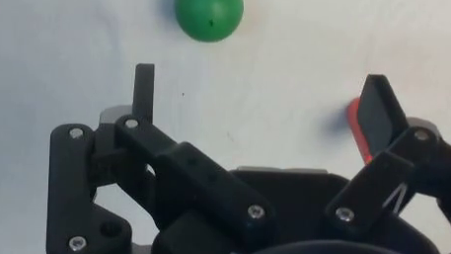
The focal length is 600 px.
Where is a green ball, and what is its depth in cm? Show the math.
Position in the image: (209, 5)
Edges: (174, 4), (243, 4)
Span in pixels = 243 − 174 = 69 px
Real span ≈ 4.3 cm
Distance from the camera = focal length × real span ÷ span in pixels = 600 × 4.3 ÷ 69 = 37.4 cm
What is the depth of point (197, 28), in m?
0.371
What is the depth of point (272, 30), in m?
0.416
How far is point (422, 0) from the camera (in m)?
0.404
